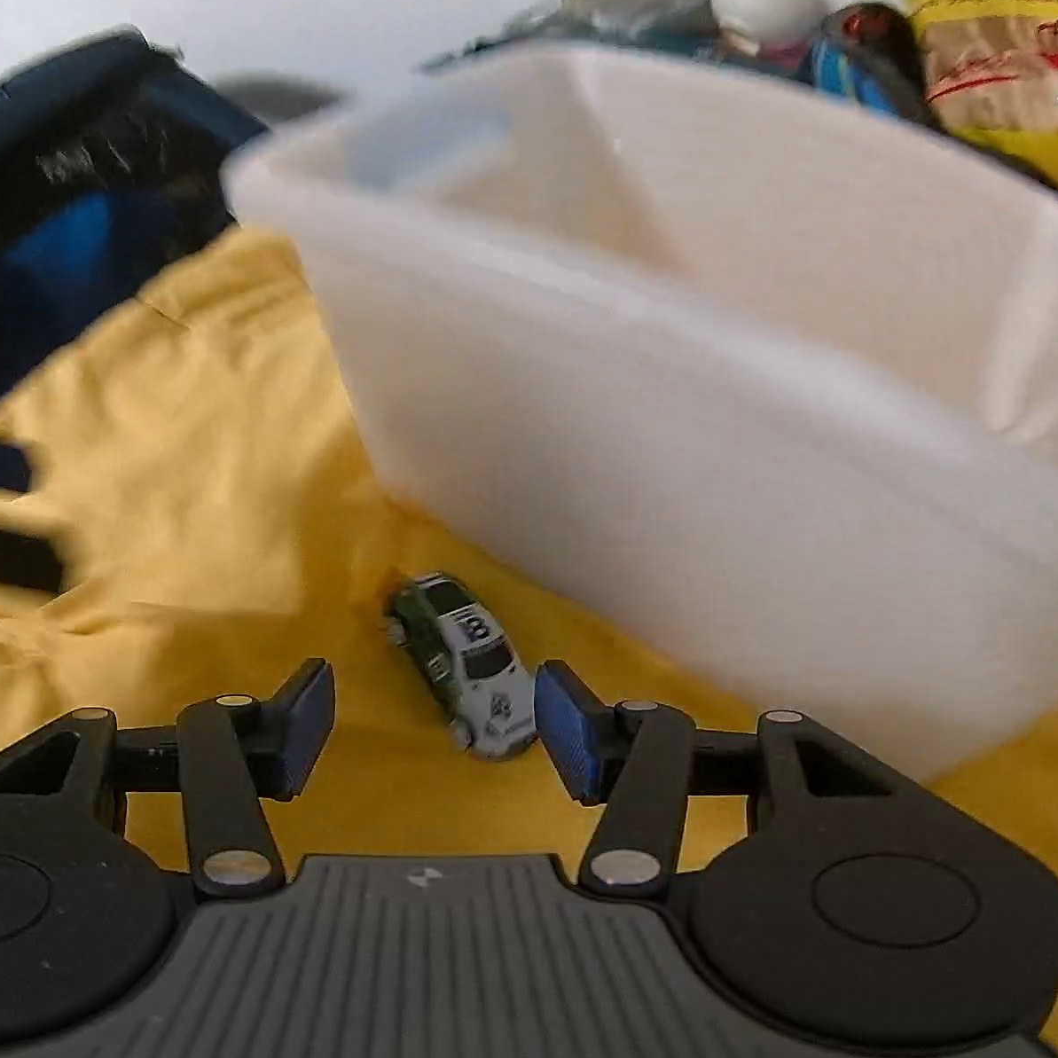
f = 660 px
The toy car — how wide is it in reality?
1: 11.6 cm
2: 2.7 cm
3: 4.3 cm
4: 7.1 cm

2

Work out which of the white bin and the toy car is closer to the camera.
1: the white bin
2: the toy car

1

